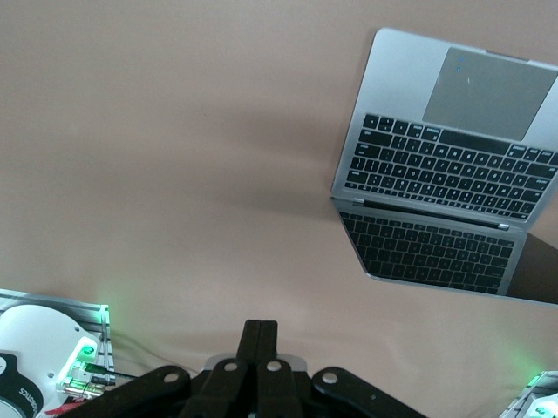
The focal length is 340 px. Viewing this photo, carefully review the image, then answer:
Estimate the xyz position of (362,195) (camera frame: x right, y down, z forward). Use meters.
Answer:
(0.109, -0.024, 0.459)

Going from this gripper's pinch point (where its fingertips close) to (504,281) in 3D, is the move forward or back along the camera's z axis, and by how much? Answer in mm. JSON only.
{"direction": "forward", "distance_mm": 146}

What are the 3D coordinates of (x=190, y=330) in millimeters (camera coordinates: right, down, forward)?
(-159, 205, 586)

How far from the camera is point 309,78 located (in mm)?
391

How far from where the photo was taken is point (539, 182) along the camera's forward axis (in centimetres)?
45.0

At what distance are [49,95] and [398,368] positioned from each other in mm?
705

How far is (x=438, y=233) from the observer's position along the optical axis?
1.358 feet

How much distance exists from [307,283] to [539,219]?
0.349 m

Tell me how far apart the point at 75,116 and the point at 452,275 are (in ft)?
1.499

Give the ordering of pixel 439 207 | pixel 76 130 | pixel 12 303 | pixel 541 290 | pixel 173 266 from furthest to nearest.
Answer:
pixel 12 303
pixel 173 266
pixel 439 207
pixel 76 130
pixel 541 290

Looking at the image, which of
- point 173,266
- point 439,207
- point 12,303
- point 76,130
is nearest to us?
point 76,130

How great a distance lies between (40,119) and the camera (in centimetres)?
41.4

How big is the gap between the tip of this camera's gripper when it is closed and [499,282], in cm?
25.3

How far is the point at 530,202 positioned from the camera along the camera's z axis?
0.464 m

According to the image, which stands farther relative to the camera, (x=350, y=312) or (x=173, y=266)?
(x=350, y=312)

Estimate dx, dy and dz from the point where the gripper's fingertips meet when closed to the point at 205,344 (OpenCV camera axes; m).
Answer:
(-0.126, 0.174, 0.438)

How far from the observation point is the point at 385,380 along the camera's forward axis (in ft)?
2.148

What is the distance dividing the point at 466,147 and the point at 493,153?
4.0 centimetres

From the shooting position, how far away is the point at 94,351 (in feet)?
1.996

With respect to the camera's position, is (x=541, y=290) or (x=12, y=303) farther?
(x=12, y=303)

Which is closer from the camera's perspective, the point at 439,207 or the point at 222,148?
the point at 222,148

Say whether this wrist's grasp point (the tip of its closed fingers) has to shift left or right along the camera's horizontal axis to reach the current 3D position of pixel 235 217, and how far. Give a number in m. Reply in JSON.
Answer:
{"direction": "left", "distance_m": 0.055}

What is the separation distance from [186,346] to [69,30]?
1.657 ft

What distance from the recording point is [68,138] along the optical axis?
425 mm

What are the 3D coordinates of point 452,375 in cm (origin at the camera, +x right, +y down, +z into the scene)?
(33.1, 31.5, 64.7)

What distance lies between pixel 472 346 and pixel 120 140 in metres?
0.668

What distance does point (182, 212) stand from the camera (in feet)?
1.562
